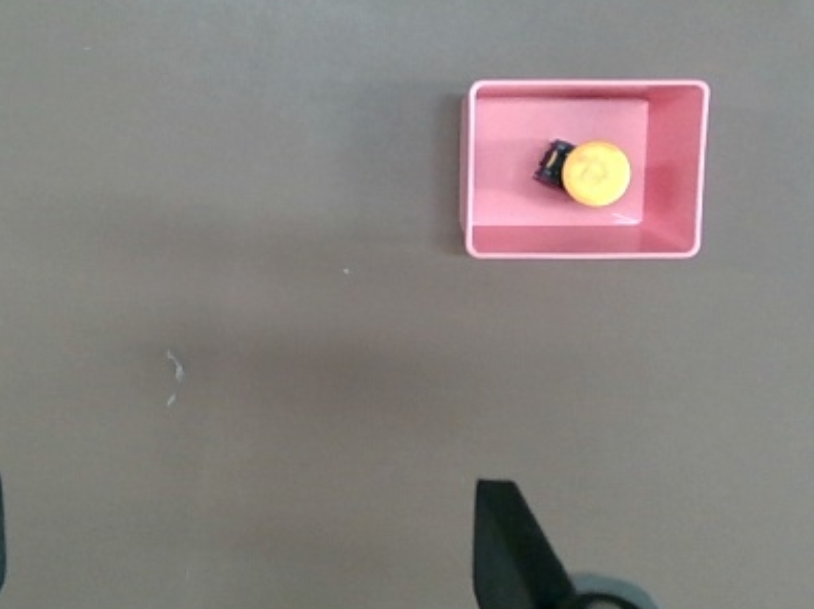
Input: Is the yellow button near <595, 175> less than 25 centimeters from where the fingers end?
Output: nope
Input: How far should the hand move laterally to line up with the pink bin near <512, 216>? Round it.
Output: Just about 0.16 meters right.
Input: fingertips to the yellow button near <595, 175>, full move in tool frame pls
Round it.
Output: It's 0.19 meters right, 0.04 meters up and 0.32 meters forward in the gripper's frame.
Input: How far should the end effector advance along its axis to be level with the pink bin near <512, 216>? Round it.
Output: Something like 0.40 meters.
